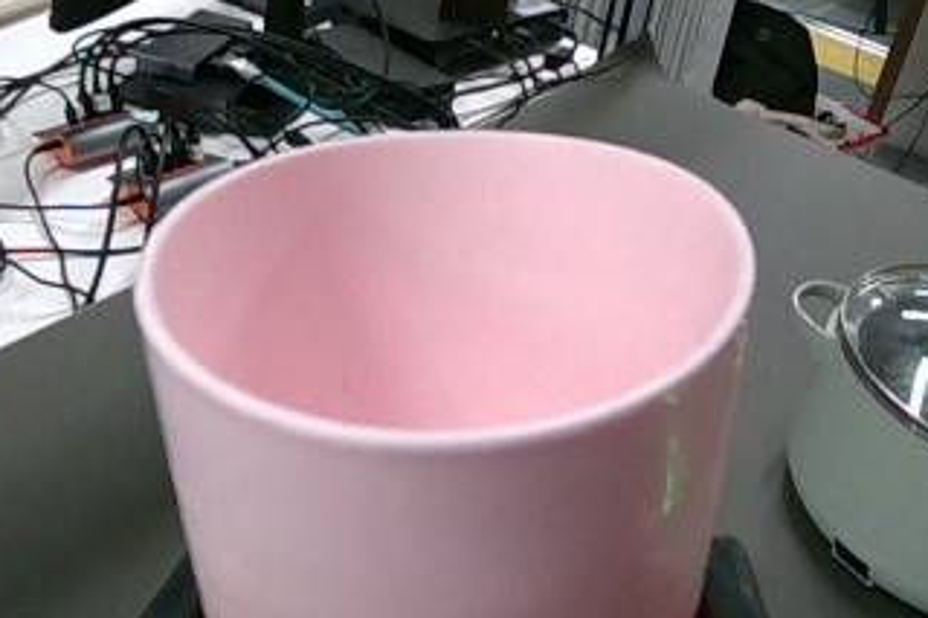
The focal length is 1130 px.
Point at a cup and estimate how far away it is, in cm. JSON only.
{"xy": [442, 465], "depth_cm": 9.5}
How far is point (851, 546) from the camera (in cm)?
72.0
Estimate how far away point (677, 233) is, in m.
0.142
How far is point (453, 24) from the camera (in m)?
1.323
